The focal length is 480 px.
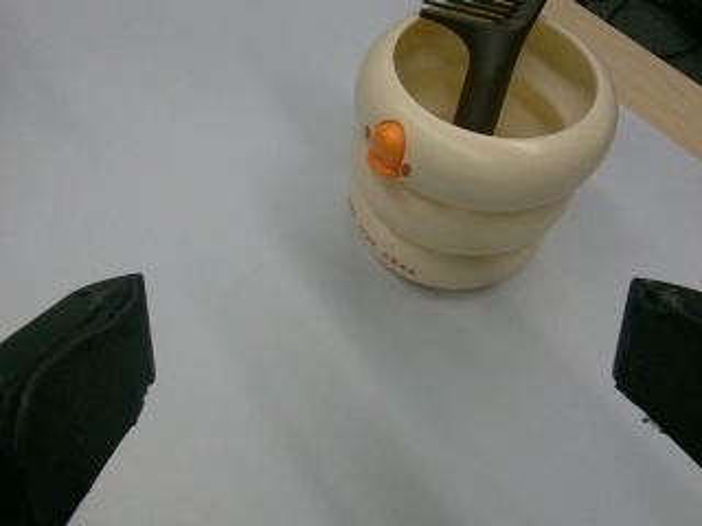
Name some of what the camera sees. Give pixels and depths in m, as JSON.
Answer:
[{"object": "comb", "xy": [490, 51], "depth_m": 0.193}, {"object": "cup", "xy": [474, 165], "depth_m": 0.164}]

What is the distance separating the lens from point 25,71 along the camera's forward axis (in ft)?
1.022

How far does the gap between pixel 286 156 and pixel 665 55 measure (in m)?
1.502

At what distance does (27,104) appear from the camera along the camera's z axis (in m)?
0.297

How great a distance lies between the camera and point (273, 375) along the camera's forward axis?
0.714 feet

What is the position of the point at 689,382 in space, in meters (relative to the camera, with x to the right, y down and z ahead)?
(0.053, 0.019, 0.075)

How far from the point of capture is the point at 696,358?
0.073 m

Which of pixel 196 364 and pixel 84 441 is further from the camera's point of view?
pixel 196 364

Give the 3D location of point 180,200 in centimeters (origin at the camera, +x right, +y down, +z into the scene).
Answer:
(-9.5, -3.5, 26.4)

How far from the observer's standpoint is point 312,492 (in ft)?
0.638

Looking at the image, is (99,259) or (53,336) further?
(99,259)

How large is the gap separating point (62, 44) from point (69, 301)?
0.337 m

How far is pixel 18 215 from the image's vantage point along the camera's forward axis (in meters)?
0.254

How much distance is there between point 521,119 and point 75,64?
0.950 feet

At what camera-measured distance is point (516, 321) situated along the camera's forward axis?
0.236m

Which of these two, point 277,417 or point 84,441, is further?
point 277,417

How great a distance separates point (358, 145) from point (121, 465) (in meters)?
0.167

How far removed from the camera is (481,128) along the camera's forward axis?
8.20 inches
